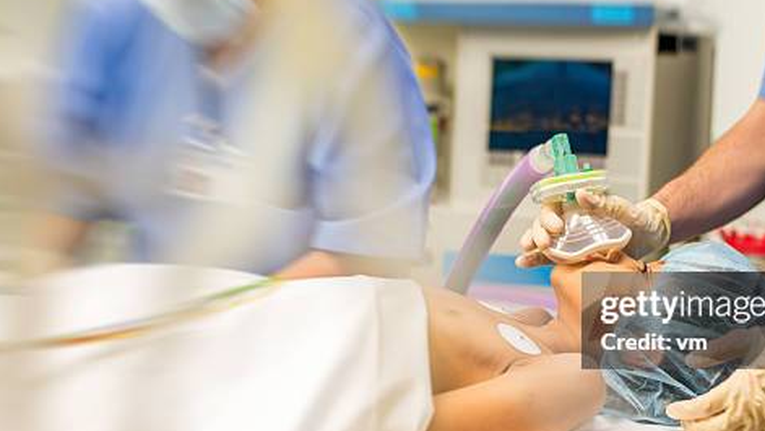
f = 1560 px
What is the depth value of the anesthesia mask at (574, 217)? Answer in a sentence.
The anesthesia mask at (574, 217) sits about 156 cm away.
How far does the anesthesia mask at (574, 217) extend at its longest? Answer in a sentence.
My estimate is 12 cm.
